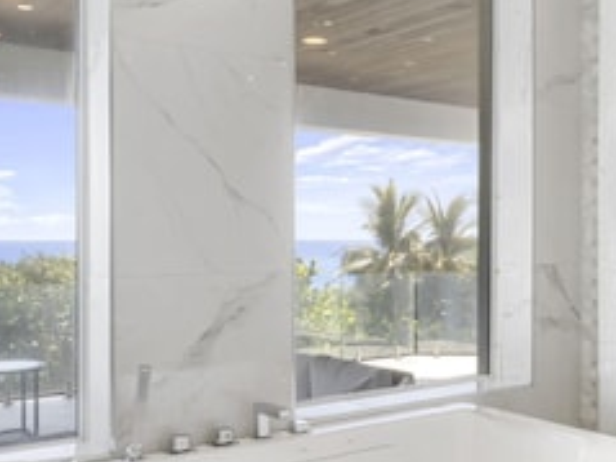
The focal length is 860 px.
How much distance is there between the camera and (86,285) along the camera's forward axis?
2324 millimetres

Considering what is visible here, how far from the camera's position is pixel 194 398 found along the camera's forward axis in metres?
2.38

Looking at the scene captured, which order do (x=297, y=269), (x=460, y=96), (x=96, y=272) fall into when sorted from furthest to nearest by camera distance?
1. (x=460, y=96)
2. (x=297, y=269)
3. (x=96, y=272)

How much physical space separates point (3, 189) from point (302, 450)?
1048mm

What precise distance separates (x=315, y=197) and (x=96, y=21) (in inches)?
35.6

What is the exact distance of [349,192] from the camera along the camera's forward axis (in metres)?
2.94

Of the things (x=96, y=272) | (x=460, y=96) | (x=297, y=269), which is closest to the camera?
(x=96, y=272)

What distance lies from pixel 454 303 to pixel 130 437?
1418 mm

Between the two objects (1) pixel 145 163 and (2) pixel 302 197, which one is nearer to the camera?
(1) pixel 145 163

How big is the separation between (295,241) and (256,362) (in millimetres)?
387

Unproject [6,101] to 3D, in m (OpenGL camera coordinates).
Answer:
(-0.75, 0.32, -2.25)

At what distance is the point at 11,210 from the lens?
2.27 metres

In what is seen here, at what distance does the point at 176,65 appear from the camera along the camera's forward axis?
2351 mm

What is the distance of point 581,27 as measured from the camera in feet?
10.5

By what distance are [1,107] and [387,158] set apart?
133 cm

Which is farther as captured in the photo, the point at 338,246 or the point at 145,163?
the point at 338,246

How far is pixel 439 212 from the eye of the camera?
10.4 ft

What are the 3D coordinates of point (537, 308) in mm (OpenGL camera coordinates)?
(855, -287, -3103)

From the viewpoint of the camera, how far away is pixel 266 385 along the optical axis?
2.50 m

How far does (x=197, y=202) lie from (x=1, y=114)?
0.53m

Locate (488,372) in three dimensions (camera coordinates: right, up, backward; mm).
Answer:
(705, -551, -3257)

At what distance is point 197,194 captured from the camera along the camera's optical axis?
7.82ft
